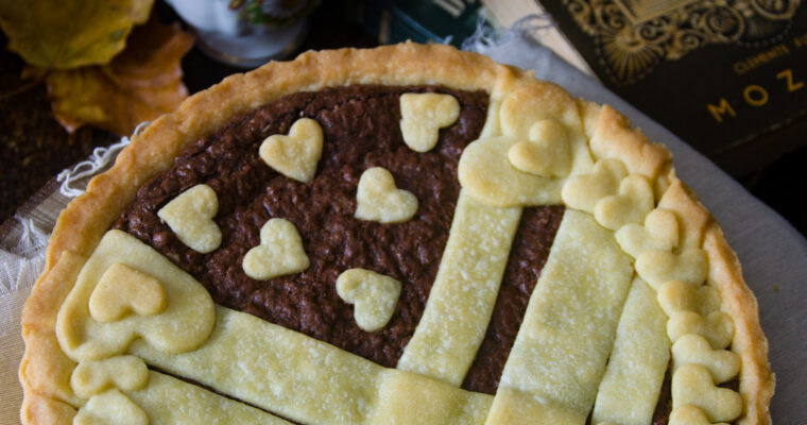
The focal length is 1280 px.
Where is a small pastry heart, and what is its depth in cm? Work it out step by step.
Position in the image: (108, 375)
Edges: (70, 380), (148, 370)
Size in pixels = √((148 − 70)² + (380 − 370)²) = 79 px
Real size ≈ 2.6 cm
Depth = focal length × real size ÷ size in pixels = 1280 × 2.6 ÷ 79 = 42.1 cm
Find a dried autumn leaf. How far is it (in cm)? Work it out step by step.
Position in the image: (124, 83)
Edges: (55, 116), (192, 45)
Size in pixels = √((192 − 55)² + (116 − 45)²) = 154 px
Real size ≈ 6.9 cm
Depth = focal length × real size ÷ size in pixels = 1280 × 6.9 ÷ 154 = 57.4 cm
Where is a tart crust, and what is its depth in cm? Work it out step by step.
Position in the image: (333, 74)
Edges: (63, 213), (689, 191)
Size in pixels = √((689 − 63)² + (213 − 191)²) = 626 px
Real size ≈ 22.4 cm
Depth = focal length × real size ÷ size in pixels = 1280 × 22.4 ÷ 626 = 45.8 cm
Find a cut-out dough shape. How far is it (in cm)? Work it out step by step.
Position in the image: (152, 329)
Edges: (58, 312), (211, 302)
Size in pixels = √((211 − 58)² + (312 − 302)²) = 153 px
Real size ≈ 5.1 cm
Depth = focal length × real size ÷ size in pixels = 1280 × 5.1 ÷ 153 = 42.7 cm
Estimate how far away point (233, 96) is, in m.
0.469
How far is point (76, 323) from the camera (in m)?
0.423
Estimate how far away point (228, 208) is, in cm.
45.0
